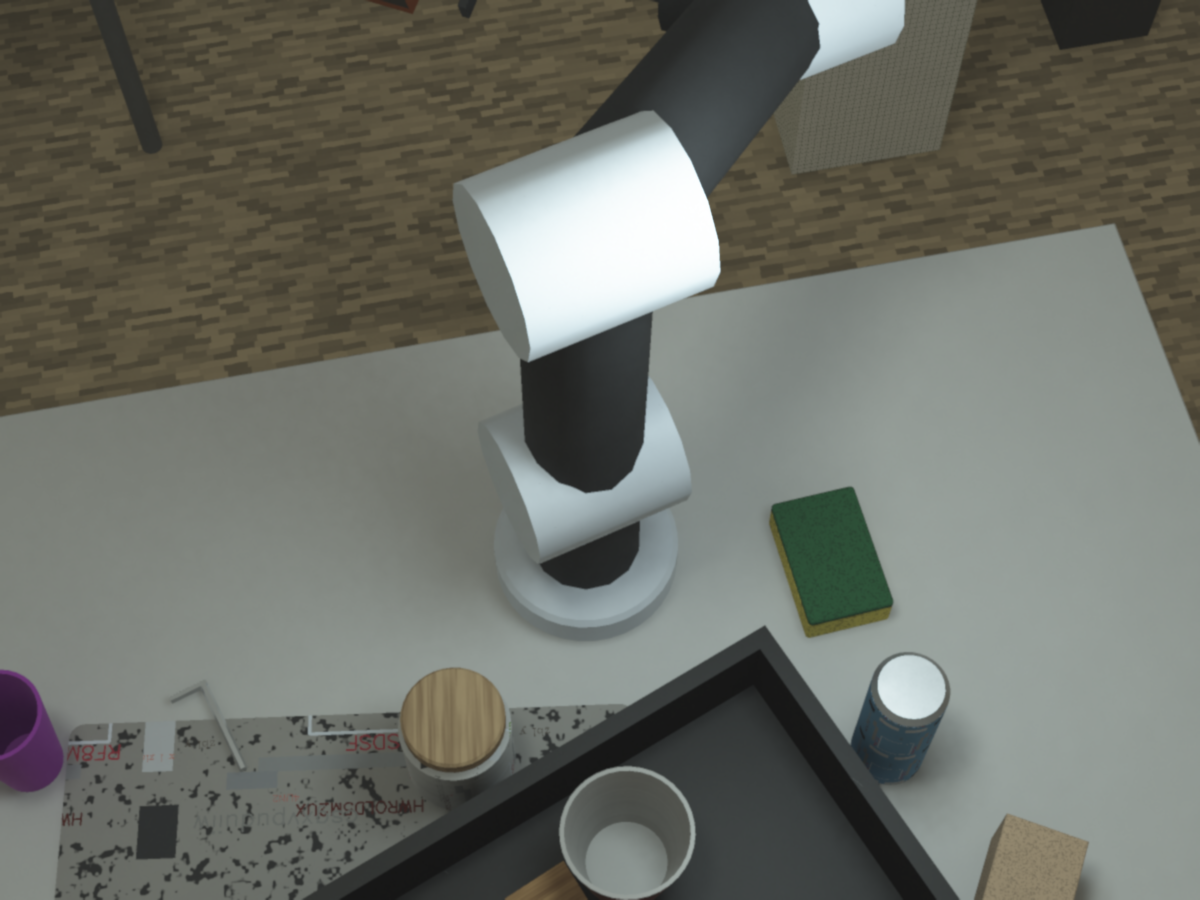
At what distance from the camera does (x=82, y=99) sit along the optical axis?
2647mm

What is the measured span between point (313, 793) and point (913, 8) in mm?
1338

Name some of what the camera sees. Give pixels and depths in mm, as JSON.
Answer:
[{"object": "sponge", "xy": [830, 562], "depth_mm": 1447}, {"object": "can", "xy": [900, 716], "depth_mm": 1283}]

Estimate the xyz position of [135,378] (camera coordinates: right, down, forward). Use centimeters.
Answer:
(-58.6, -9.0, 244.5)

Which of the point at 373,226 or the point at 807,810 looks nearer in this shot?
the point at 807,810

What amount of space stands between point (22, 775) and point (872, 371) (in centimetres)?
71.7

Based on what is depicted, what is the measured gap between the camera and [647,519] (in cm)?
146.0

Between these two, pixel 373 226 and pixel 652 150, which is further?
pixel 373 226

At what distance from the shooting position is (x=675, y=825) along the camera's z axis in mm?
1336

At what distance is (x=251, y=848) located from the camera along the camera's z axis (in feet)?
4.526

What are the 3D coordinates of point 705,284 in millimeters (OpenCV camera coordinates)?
(59, -92, 1075)

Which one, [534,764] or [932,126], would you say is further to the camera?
[932,126]

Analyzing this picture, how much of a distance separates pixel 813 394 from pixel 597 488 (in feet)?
1.057

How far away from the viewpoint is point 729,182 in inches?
101.52

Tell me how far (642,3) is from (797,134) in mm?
366

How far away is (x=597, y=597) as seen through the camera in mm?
1430

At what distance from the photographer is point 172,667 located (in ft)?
4.737

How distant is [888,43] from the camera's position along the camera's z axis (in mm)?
1233
